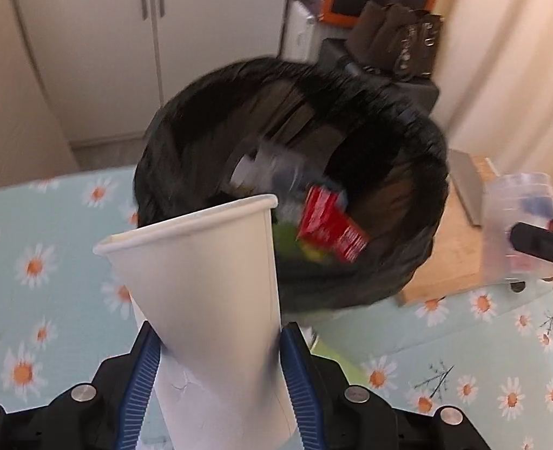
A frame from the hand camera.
> What's the length of the vector from the point at [182, 264] to the daisy tablecloth at [13, 274] in m? Format: JSON
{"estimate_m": 0.39}
> Checking: how far is the point at [182, 264] from my camera right now in m? Format: JSON
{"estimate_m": 0.08}
> How far is the point at [405, 208] from where the picture was taken in m? Format: JSON
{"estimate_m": 0.30}
> What depth would a depth sensor at the camera report for the daisy tablecloth at [13, 274] in m? Format: JSON
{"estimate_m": 0.32}
> Depth difference? the point at [137, 137] vs. the point at [70, 195]. Answer in m. Format: JSON
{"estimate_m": 1.05}
> Find the distance between the point at [297, 123] and the camera. Answer in m. Format: JSON
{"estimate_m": 0.38}
> How far away from the viewer does the point at [47, 13] sit in m? Format: JSON
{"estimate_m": 0.81}
